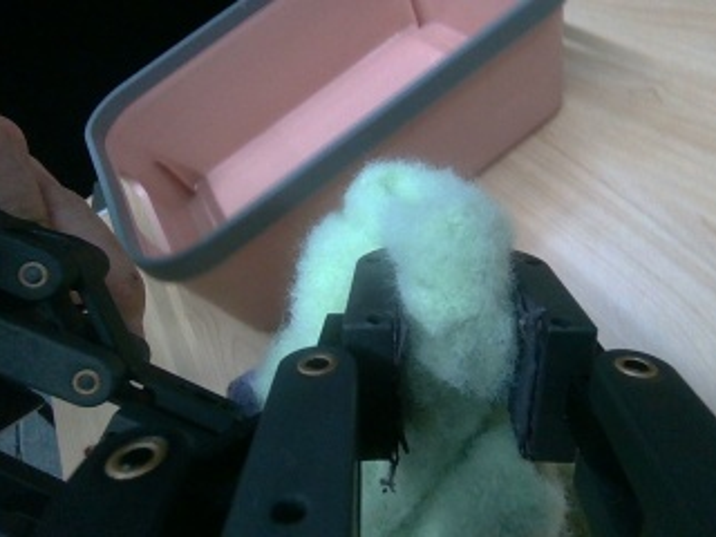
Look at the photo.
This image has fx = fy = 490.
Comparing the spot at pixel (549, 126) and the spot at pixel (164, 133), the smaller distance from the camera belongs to the spot at pixel (549, 126).
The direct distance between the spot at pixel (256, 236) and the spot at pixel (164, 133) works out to 18.7 cm.
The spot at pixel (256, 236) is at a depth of 22.3 cm.
